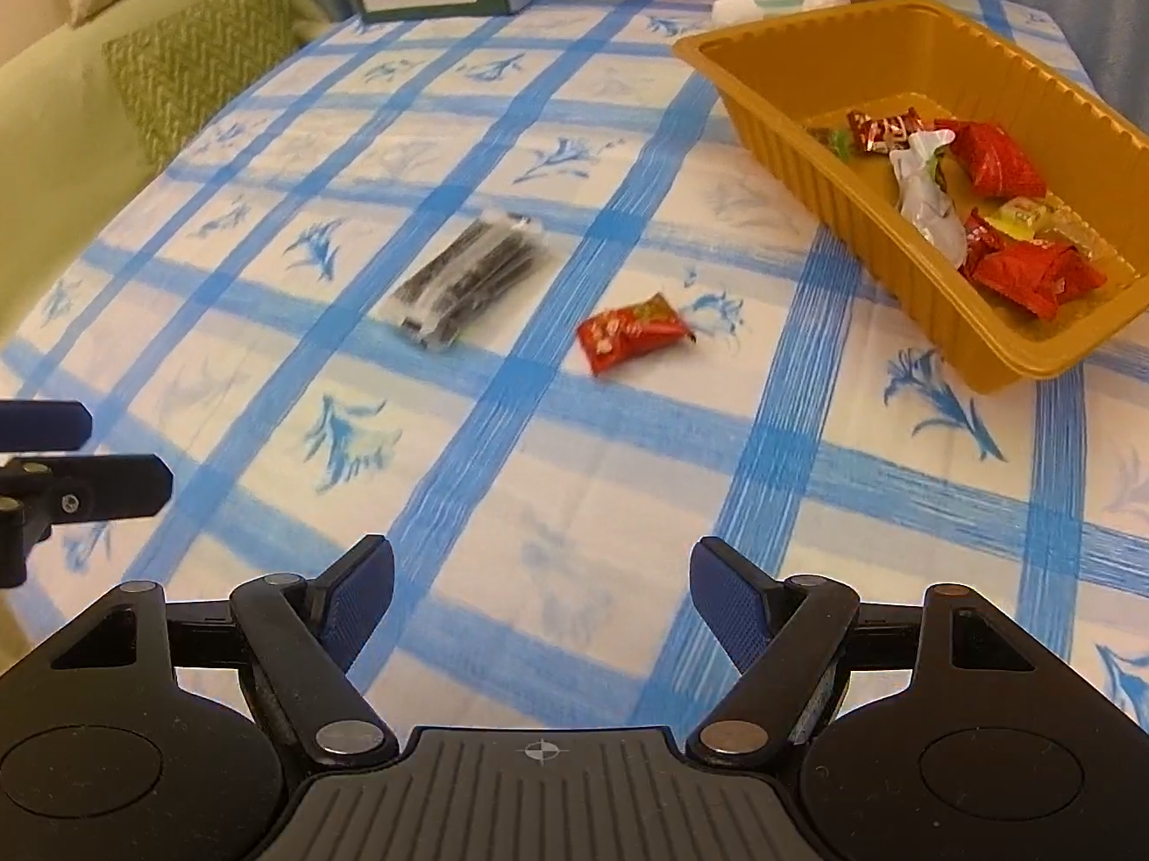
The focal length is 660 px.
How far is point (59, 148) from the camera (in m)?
1.038
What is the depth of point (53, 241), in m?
1.121
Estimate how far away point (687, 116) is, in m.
0.401
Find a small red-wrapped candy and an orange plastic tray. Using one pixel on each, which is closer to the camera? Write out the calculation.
Small red-wrapped candy: at (633, 331), depth: about 27.8 cm
Orange plastic tray: at (1086, 345), depth: about 17.0 cm
Comparison: 17.0 < 27.8
Closer: orange plastic tray
